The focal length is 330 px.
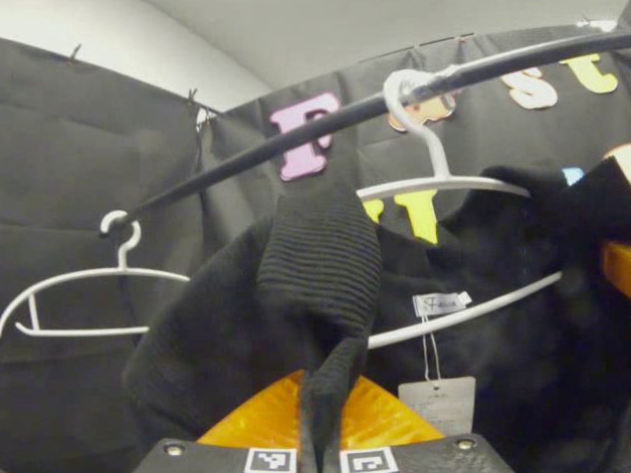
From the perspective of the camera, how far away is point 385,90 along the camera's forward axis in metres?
0.218

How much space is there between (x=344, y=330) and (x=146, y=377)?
10.8cm

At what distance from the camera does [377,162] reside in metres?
1.038

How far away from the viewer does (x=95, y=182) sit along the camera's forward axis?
873mm

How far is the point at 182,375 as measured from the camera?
0.140 meters

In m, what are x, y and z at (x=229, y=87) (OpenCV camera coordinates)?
(-0.703, -1.349, 2.268)

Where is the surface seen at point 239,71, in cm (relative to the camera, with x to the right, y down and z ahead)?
(-69.1, -166.1, 246.7)

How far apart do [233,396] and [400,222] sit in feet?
3.034

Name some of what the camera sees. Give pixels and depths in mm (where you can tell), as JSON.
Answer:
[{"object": "paper tag", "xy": [439, 405]}, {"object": "black rail", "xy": [276, 144], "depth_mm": 283}, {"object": "empty white hanger", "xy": [74, 303]}, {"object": "black knit garment", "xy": [237, 333], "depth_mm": 149}]

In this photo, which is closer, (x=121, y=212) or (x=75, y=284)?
(x=121, y=212)

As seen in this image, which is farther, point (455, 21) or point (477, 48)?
point (455, 21)

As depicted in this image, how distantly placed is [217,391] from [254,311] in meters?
0.056

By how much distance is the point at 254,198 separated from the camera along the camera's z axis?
1.184m

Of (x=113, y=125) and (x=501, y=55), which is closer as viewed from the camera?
(x=501, y=55)

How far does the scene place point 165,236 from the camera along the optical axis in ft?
3.461

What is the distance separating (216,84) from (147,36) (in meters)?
0.732

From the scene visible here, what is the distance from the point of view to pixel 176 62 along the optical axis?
1.781 metres

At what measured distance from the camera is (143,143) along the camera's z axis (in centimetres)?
110.3
